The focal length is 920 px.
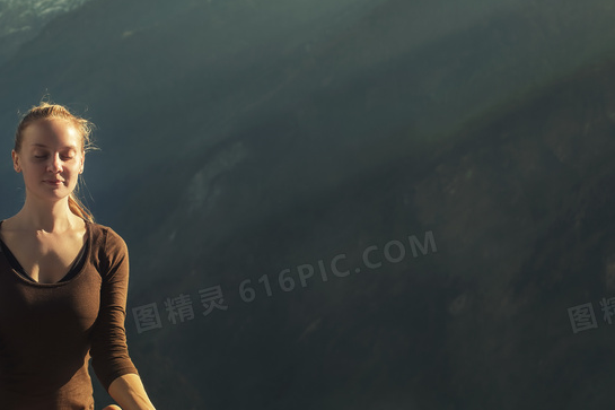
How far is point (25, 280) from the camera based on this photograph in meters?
7.06

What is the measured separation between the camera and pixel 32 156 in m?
7.11

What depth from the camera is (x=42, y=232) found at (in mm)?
7220

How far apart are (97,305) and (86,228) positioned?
632 millimetres

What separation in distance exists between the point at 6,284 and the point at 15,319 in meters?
0.29

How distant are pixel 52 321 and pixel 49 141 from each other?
4.64 ft

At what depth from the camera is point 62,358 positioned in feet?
24.5

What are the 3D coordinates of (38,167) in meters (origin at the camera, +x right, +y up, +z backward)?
(-2.12, 0.29, -7.12)

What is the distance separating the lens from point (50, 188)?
713 cm

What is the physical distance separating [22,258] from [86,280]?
533 mm

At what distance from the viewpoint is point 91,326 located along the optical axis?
7.50 metres

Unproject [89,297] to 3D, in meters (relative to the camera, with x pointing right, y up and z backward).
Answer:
(-1.75, -0.74, -7.33)

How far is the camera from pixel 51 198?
23.5 ft

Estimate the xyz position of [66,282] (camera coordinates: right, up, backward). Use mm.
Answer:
(-1906, -611, -7181)

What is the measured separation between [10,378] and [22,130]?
6.60 feet

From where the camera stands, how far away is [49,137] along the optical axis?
23.3ft

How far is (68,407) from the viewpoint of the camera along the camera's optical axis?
7578 mm
